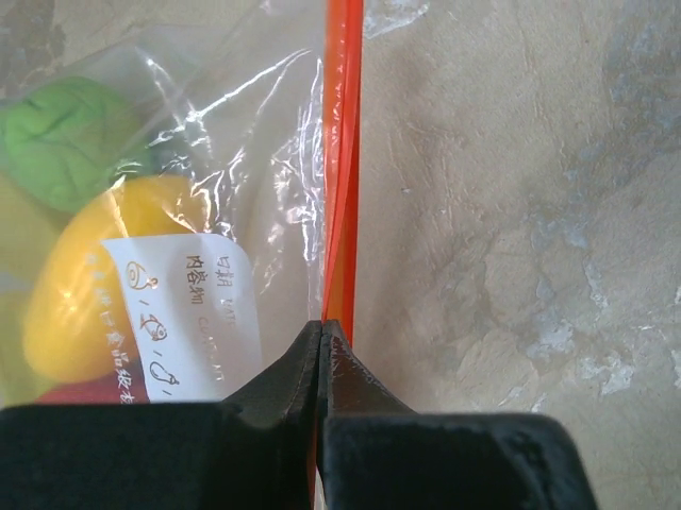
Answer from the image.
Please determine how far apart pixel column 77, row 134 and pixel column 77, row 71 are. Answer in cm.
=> about 10.0 cm
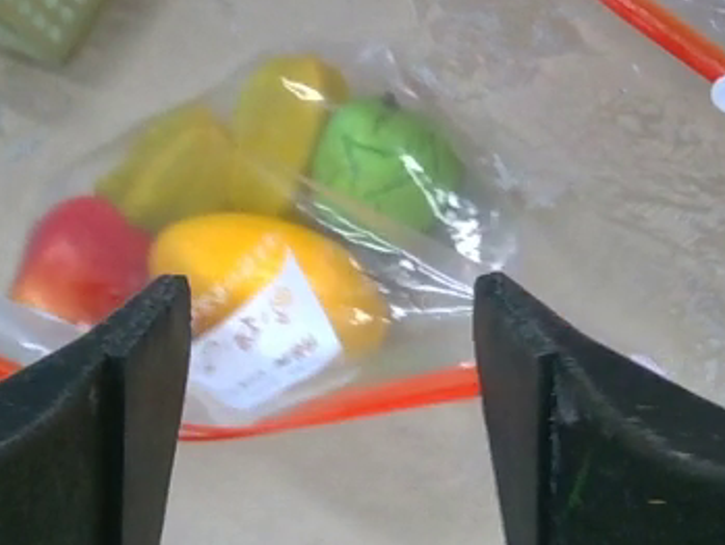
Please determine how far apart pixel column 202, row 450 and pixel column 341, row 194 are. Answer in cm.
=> about 15.3 cm
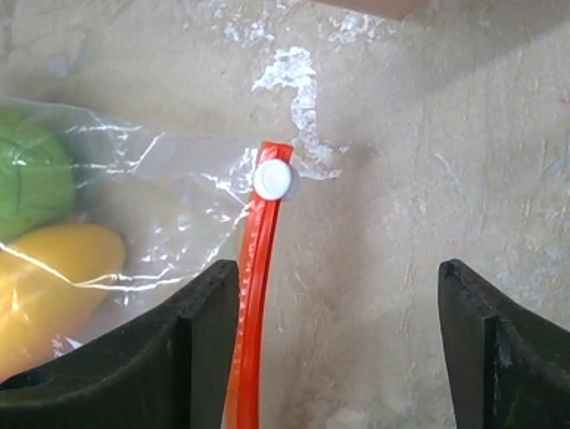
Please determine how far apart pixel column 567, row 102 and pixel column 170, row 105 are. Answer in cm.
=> about 18.8 cm
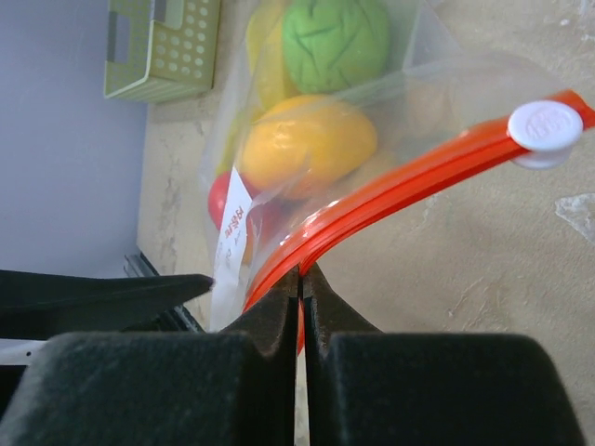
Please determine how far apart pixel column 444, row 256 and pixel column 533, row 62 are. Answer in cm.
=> about 10.7 cm
